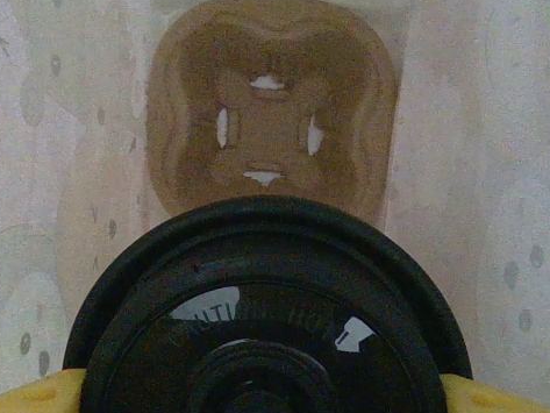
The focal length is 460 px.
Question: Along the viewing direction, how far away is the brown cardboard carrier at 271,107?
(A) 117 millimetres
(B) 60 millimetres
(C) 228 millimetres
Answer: (C)

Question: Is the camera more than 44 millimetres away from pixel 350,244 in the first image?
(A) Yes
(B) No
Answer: (A)

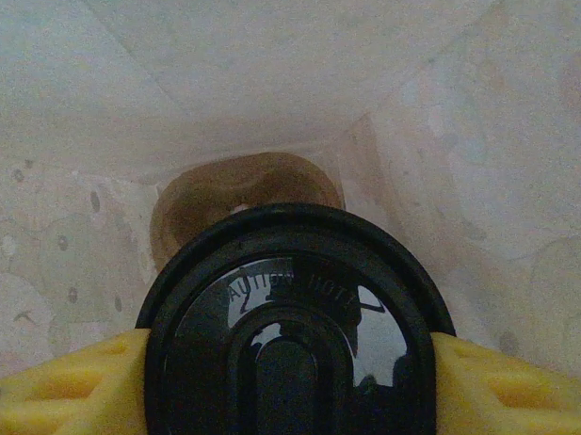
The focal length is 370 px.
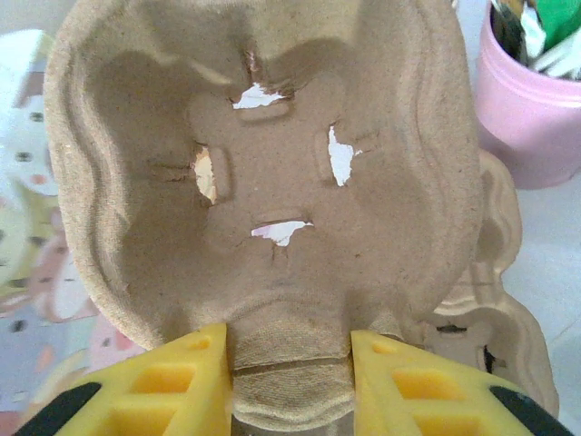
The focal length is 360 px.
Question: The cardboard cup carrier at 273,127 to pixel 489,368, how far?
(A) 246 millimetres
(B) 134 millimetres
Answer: (A)

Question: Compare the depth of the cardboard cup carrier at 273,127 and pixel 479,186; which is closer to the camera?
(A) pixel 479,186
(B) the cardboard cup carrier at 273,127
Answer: (A)

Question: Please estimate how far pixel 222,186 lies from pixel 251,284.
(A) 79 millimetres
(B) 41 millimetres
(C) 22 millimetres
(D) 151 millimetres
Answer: (B)

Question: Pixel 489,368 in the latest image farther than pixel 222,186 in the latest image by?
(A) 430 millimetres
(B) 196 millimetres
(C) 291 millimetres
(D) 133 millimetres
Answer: (D)

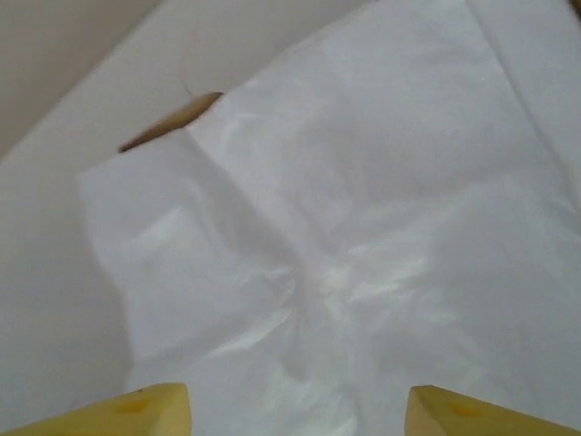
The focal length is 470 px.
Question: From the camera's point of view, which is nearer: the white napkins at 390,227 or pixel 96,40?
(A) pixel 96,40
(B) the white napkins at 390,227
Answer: (B)

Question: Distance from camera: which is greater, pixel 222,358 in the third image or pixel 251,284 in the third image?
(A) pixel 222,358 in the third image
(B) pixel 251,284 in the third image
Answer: (B)

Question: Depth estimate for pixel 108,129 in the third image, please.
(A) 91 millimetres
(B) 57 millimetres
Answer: (A)

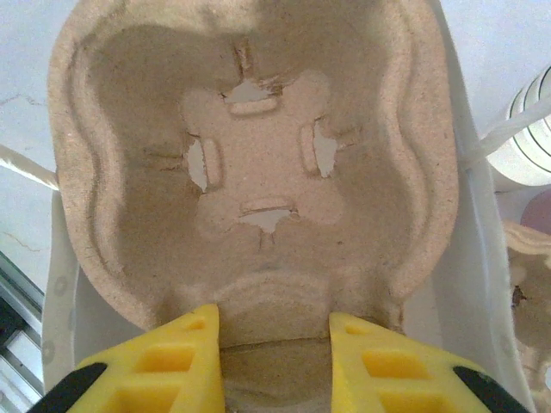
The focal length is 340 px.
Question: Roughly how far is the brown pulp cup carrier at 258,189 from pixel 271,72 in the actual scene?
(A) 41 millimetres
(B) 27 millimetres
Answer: (A)

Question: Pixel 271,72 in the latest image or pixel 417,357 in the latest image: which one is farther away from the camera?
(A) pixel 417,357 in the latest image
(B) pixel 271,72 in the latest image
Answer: (B)

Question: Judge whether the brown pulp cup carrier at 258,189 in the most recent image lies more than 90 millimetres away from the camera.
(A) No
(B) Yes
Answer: (B)

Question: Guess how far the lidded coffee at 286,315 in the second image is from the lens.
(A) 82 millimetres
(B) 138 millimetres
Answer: (A)

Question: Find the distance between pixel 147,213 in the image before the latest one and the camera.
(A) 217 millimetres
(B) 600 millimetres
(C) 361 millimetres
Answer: (A)

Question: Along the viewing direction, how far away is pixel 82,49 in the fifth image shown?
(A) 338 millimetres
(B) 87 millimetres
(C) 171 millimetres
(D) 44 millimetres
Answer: (B)

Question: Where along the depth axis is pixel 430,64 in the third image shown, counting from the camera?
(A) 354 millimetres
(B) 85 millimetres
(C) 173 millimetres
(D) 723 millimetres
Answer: (B)

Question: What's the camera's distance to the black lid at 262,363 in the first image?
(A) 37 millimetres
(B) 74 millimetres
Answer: (B)

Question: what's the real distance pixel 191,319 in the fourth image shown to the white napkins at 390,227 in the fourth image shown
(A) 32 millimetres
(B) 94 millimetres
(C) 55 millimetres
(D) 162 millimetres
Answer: (B)

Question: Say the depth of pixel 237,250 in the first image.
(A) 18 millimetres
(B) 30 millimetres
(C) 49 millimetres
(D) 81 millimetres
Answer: (D)

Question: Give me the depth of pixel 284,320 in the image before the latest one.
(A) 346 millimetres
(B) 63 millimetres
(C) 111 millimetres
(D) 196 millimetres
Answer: (D)

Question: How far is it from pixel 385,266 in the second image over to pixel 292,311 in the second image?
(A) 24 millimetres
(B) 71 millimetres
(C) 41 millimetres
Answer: (A)

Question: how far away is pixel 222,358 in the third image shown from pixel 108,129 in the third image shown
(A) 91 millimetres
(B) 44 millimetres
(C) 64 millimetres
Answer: (C)

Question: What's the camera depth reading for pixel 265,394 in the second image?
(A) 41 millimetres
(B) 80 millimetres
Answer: (B)

